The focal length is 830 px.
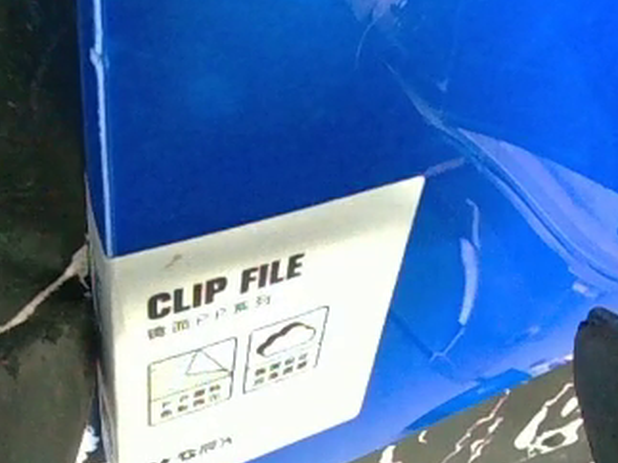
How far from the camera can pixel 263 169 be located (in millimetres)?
123

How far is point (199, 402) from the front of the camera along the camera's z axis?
0.155 meters

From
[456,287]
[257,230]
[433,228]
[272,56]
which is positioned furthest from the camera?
[456,287]

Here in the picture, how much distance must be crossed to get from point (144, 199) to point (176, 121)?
0.013m

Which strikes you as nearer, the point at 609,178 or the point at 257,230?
the point at 257,230

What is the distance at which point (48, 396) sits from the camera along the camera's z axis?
0.129 m

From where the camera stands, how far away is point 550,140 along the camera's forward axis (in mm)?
159

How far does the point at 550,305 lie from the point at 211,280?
108 millimetres

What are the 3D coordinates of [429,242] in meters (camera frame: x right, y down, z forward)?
(0.024, 0.002, 0.161)

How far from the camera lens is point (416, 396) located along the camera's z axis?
20.2cm

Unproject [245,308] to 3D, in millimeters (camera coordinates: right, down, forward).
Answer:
(-11, 13, 144)

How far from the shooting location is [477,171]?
0.154 m

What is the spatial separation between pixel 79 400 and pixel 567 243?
114 millimetres

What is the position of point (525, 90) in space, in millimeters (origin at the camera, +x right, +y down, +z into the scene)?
(38, -25, 145)

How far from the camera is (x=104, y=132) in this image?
10.7 cm

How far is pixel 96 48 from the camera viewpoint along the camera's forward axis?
0.328 feet

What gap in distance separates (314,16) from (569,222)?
99 mm

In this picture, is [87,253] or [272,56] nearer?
[272,56]

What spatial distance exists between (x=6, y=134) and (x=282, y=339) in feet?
0.204

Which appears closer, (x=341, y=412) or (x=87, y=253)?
(x=87, y=253)

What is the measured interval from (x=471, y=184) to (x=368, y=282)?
0.088 feet

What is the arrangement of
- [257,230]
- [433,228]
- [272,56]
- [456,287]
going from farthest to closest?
[456,287]
[433,228]
[257,230]
[272,56]

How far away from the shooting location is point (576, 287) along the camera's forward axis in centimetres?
21.0
